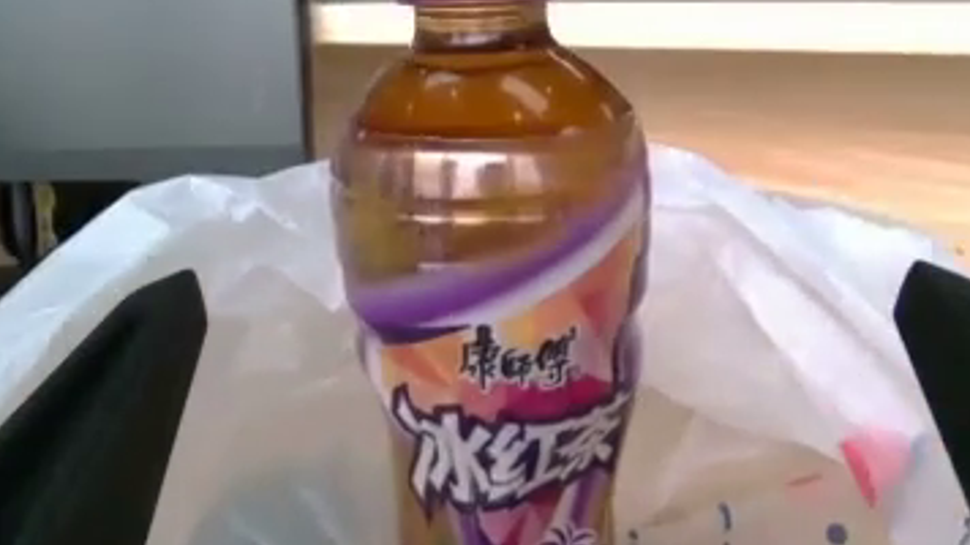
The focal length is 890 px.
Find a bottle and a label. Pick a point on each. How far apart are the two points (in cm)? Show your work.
Bottle: pixel (491, 153), depth ≈ 15.7 cm
Label: pixel (499, 344), depth ≈ 16.3 cm
Gap in the image plane ≈ 3.4 cm
Depth gap = 16.3 − 15.7 = 0.6 cm
Total distance = √(gap in the image plane² + depth gap²) = √(3.4² + 0.6²) = 3.5 cm
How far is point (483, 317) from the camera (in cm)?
16.1
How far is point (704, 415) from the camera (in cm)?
29.2
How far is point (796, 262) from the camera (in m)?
0.263
